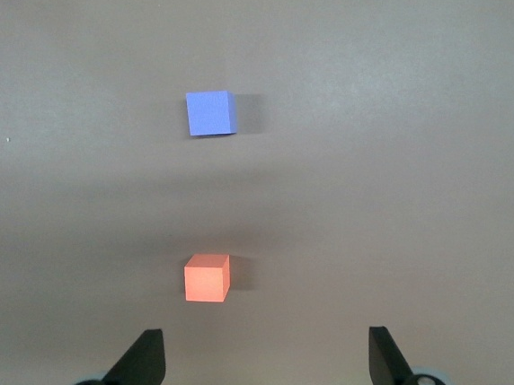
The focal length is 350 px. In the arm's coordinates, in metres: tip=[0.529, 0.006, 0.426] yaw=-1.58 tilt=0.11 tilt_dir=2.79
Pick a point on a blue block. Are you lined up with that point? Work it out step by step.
Blue block: at (210, 109)
Where the gripper would land: (290, 186)
Gap right in the picture ≈ -0.111 m
Gap up in the picture ≈ 0.123 m
Picture right, in the arm's axes = (cos(yaw), sin(yaw)) = (cos(-1.58), sin(-1.58)) = (-0.009, -1.000)
Picture up, in the arm's axes = (-sin(yaw), cos(yaw)) = (1.000, -0.009)
Move = gap right × picture right + gap up × picture up = -0.111 × (-0.009, -1.000) + 0.123 × (1.000, -0.009) = (0.124, 0.110) m
New position = tip + move = (0.529, 0.006) + (0.124, 0.110) = (0.653, 0.116) m
Length of the move = √(0.124² + 0.110²) = 0.166 m
Lined up (within 0.02 m)? 0.166 ≥ 0.02, so no
